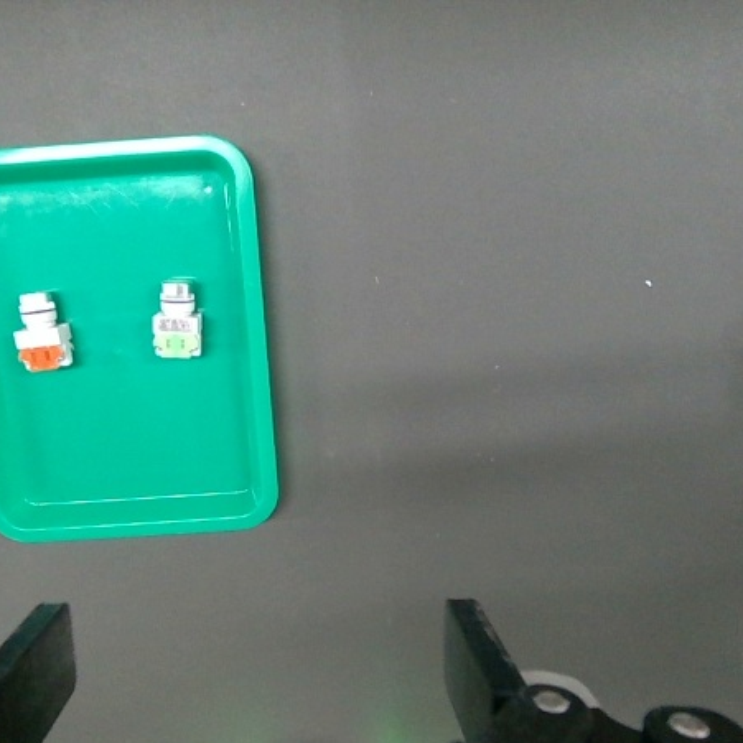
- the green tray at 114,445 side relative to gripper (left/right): Left.
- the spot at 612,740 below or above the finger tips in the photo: Below.
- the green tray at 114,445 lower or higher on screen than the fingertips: Higher.
